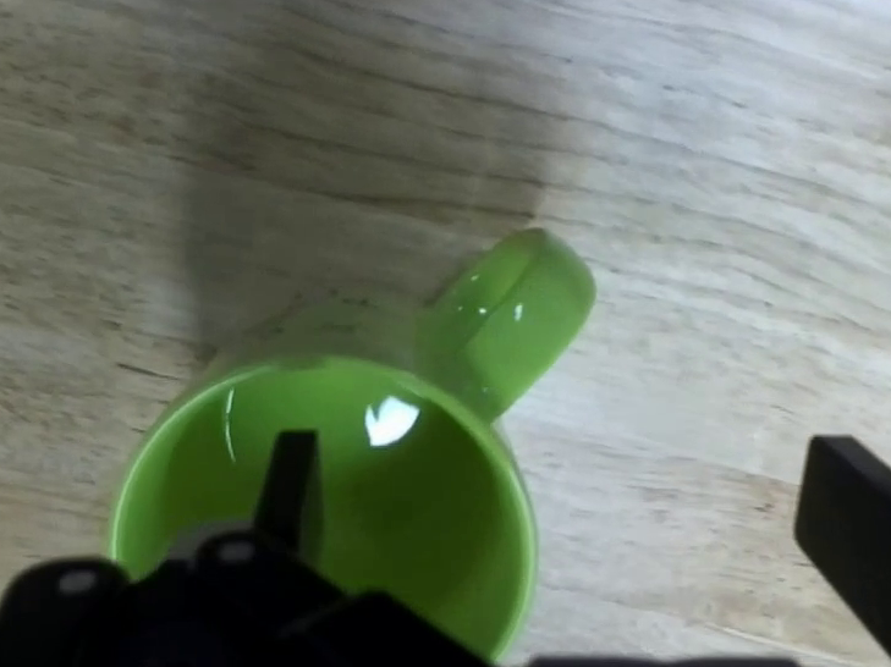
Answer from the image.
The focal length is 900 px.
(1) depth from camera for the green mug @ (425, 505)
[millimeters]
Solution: 256
